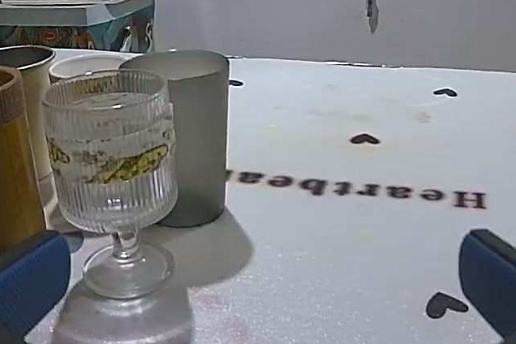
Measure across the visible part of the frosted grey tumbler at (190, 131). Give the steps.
Physical size ≈ 12.6 cm
Opposite edges: (171, 51), (213, 220)
Size in the image = √((213 - 171)² + (220 - 51)²) = 174 px
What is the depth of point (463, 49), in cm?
133.4
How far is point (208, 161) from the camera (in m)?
0.408
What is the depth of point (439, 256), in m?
0.372
